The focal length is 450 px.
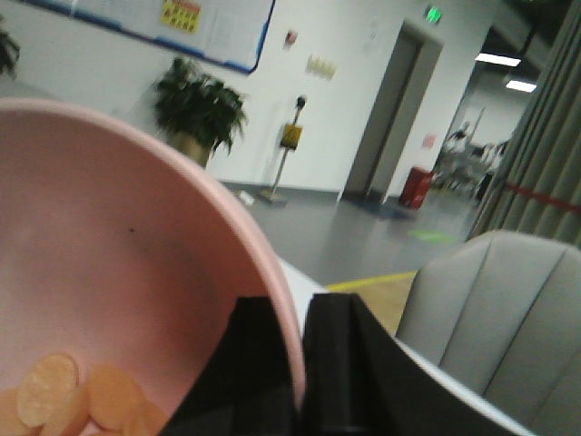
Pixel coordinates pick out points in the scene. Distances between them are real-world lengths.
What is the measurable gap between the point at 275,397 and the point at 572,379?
1.04m

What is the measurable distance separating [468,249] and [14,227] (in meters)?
1.06

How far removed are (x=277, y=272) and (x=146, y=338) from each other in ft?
0.28

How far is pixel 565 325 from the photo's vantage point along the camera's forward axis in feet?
3.11

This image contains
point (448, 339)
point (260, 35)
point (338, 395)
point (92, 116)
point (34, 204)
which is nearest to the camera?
point (338, 395)

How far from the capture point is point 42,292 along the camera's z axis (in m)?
0.15

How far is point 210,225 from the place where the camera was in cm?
12.9

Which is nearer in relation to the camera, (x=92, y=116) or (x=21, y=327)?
(x=92, y=116)

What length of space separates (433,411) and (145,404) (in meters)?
0.12

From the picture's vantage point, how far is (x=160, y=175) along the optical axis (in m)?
0.12

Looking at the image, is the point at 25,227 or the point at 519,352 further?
the point at 519,352

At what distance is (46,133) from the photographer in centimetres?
11.3

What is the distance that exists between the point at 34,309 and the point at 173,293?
0.158 feet

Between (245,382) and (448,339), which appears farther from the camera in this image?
(448,339)

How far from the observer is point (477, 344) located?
3.440 ft

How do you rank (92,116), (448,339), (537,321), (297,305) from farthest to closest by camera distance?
(448,339), (537,321), (297,305), (92,116)

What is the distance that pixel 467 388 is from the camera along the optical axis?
1.05m

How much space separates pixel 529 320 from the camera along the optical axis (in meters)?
1.01

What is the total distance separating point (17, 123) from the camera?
10.7 centimetres

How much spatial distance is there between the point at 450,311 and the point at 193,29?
2.81 meters

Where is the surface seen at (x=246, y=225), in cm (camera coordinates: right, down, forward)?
(-0.9, 0.4, 9.3)

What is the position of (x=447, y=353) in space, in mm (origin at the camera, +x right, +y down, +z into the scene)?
(381, 349, 1075)

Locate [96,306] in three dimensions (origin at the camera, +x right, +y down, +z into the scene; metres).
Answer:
(-0.068, 0.035, 0.160)
